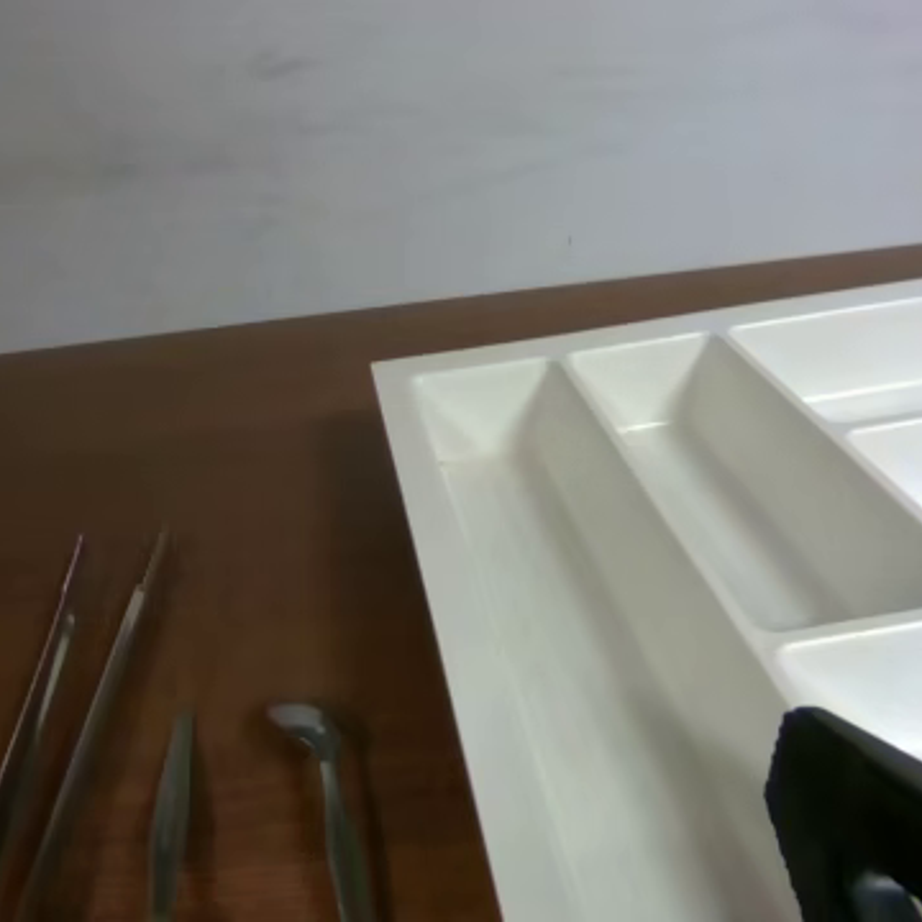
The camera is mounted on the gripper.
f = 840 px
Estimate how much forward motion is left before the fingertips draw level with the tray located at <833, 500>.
The gripper's remaining advance to be level with the tray located at <833, 500> is 22.1 centimeters.
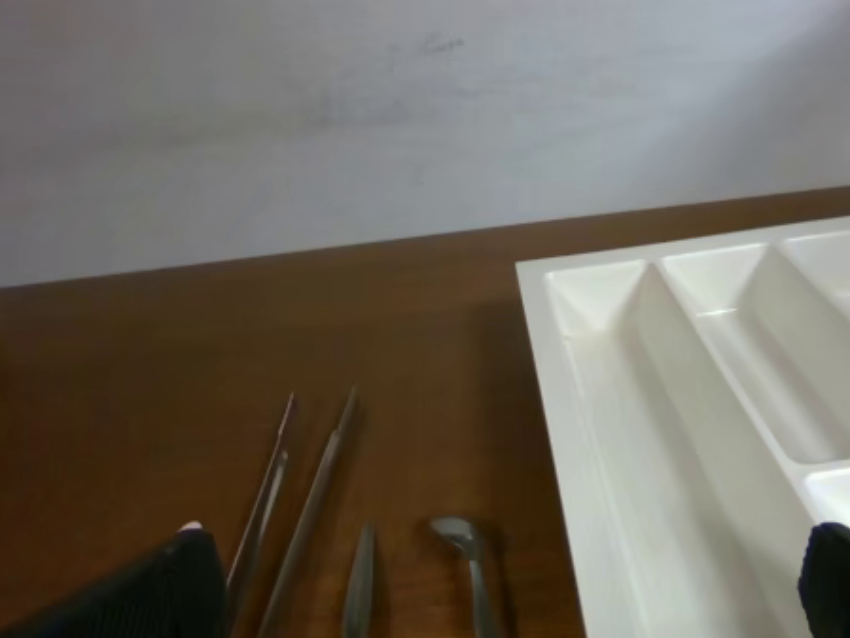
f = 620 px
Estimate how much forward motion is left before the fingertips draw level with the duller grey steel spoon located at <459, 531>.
The gripper's remaining advance to be level with the duller grey steel spoon located at <459, 531> is 15.8 centimeters.
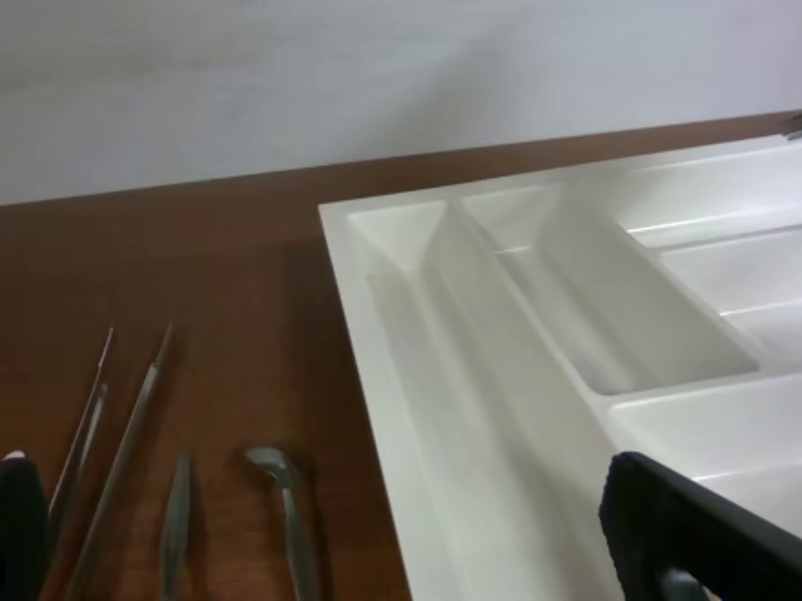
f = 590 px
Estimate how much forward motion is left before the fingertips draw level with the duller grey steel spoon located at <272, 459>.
The gripper's remaining advance to be level with the duller grey steel spoon located at <272, 459> is 15.8 centimeters.
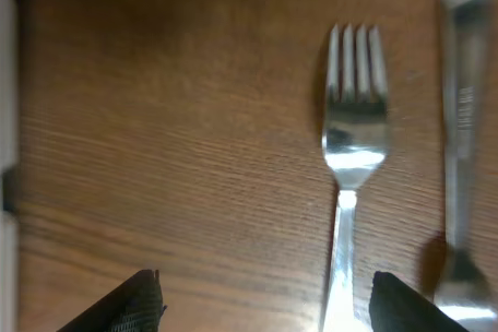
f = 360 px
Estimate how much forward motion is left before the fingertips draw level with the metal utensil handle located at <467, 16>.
The gripper's remaining advance to be level with the metal utensil handle located at <467, 16> is 8.9 centimeters.
